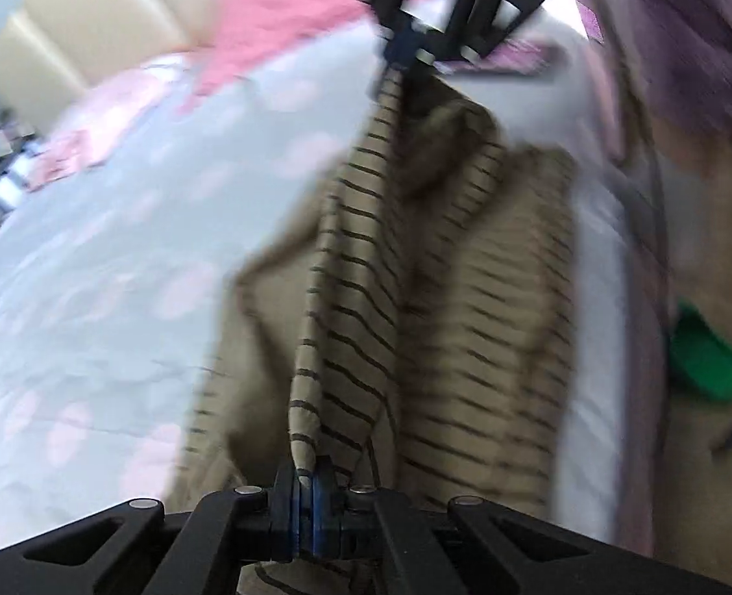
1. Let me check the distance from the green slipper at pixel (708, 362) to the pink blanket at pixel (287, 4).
Taking depth into account, the green slipper at pixel (708, 362) and the pink blanket at pixel (287, 4) are 86.1 cm apart.
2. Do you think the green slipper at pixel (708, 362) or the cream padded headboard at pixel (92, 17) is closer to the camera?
Looking at the green slipper at pixel (708, 362) and the cream padded headboard at pixel (92, 17), the camera sits closer to the green slipper.
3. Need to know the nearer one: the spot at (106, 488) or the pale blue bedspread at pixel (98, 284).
Looking at the spot at (106, 488) and the pale blue bedspread at pixel (98, 284), what sits nearer the lens is the spot at (106, 488).
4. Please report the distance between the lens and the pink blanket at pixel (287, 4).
The camera depth at the pink blanket at pixel (287, 4) is 73.3 cm.
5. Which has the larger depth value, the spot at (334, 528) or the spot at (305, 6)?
Out of the spot at (334, 528) and the spot at (305, 6), the one further from the camera is the spot at (305, 6).
